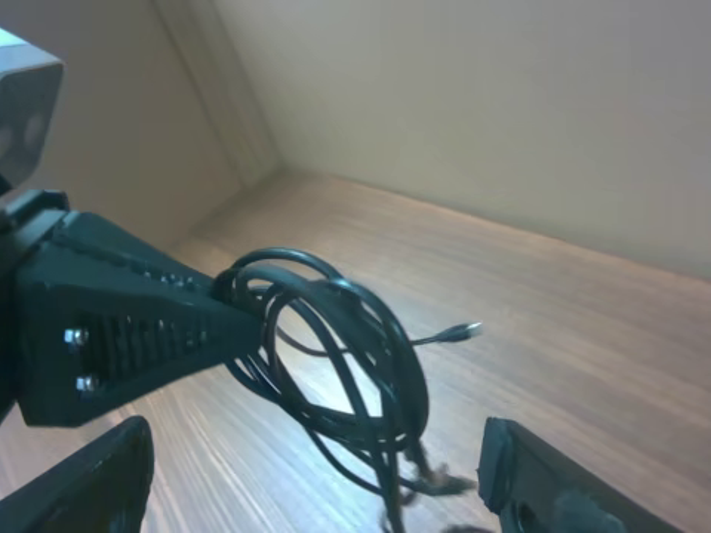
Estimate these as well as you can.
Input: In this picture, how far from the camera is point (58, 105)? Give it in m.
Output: roughly 0.810 meters
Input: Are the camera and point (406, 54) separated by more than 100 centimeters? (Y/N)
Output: N
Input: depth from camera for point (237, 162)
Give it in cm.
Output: roughly 107.0 centimeters
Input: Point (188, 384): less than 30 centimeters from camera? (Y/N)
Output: N
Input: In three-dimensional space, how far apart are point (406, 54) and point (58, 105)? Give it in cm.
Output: roughly 61.0 centimeters
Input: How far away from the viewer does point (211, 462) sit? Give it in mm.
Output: roughly 591 millimeters
